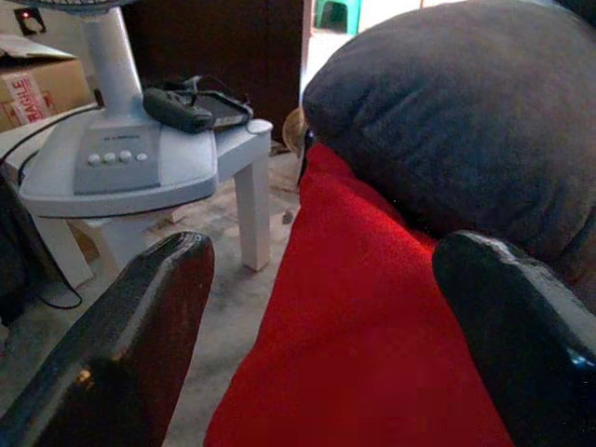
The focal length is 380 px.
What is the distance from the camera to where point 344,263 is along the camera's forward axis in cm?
26.2

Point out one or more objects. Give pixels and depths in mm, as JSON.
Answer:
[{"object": "red pillow", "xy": [364, 326], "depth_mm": 241}]

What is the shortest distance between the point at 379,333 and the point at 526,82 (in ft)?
0.673

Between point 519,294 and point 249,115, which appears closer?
point 519,294

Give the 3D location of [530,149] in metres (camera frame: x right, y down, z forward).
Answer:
(0.150, -0.047, 0.242)

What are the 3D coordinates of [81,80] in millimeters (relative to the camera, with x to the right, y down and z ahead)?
(-437, -282, 745)

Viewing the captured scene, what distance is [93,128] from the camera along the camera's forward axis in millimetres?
523

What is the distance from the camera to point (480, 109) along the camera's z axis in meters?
0.249

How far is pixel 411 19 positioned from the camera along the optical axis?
12.90 inches

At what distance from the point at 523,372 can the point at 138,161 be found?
1.581 ft

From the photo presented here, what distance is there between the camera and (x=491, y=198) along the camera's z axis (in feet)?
0.825

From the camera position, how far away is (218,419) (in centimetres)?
32.6

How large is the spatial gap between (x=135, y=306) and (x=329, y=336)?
20.8 centimetres

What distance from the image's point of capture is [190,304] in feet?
0.280

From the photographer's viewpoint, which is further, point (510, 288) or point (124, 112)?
point (124, 112)

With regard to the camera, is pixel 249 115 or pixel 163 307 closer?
pixel 163 307

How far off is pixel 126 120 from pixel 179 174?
0.449ft

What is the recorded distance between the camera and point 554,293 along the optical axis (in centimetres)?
6.7
